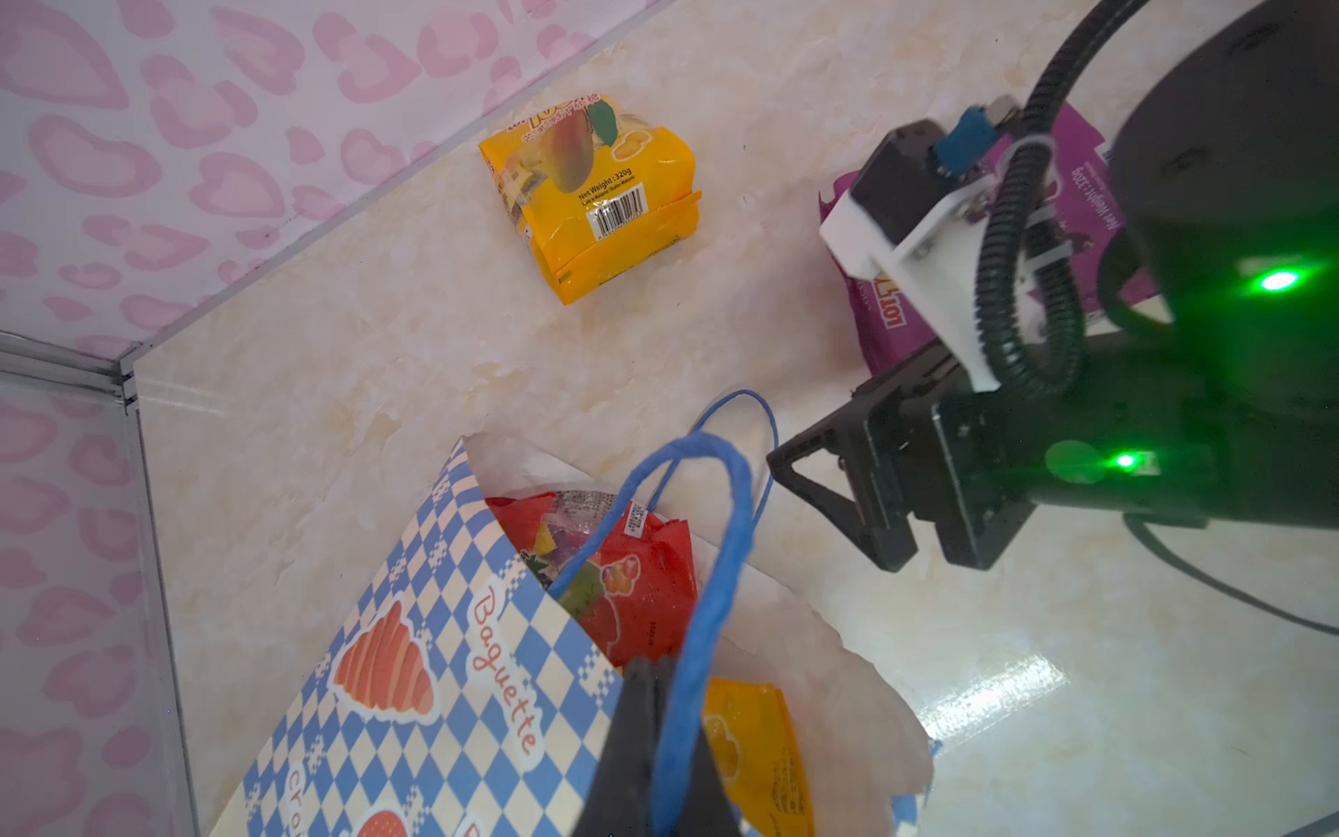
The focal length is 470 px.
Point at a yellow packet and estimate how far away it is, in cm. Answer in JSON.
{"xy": [593, 172], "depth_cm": 34.2}
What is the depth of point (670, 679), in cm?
8.5
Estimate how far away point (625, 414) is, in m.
0.383
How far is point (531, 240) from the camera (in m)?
0.351
